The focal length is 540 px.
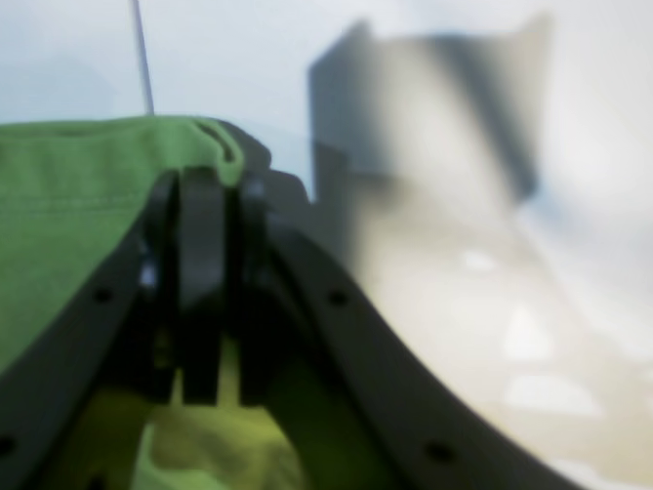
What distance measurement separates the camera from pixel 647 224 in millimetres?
117

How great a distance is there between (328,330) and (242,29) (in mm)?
67

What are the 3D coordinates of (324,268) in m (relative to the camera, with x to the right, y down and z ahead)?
(-0.001, 0.004, 0.091)

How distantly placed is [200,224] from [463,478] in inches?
2.17

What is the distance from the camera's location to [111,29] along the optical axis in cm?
11.2

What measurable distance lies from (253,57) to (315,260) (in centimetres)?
4.8

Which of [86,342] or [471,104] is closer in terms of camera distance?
[86,342]

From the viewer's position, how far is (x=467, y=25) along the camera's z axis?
0.106 m

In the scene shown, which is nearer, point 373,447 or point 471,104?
point 373,447

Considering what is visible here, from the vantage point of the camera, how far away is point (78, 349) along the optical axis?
0.068 metres

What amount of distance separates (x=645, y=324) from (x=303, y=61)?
0.090 meters

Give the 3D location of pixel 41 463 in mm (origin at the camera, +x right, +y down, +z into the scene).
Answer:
(-30, 23, 51)

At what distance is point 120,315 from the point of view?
7.6cm

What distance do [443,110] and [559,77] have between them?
0.066 ft

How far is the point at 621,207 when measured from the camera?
0.117 meters

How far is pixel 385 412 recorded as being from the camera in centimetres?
6.5

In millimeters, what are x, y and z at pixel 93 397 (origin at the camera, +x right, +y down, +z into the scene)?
(-29, 19, 62)

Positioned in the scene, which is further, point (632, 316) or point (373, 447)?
point (632, 316)

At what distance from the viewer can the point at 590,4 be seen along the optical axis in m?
0.104

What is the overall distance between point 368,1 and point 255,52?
24 mm

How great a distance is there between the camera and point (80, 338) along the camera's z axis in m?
0.070
